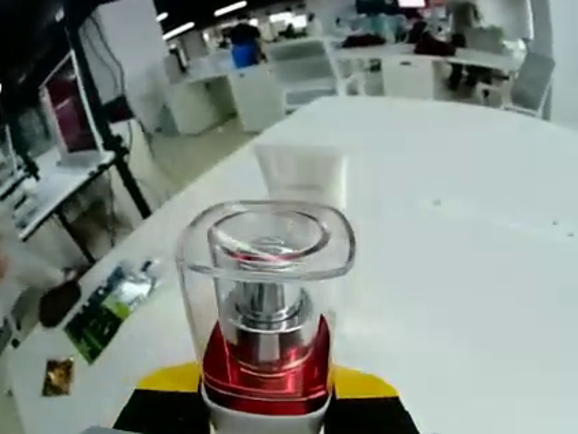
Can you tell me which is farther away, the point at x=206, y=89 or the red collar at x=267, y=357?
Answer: the point at x=206, y=89
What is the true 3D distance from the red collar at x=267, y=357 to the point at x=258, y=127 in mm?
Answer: about 2897 mm
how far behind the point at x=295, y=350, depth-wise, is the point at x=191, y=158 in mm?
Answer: about 2699 mm
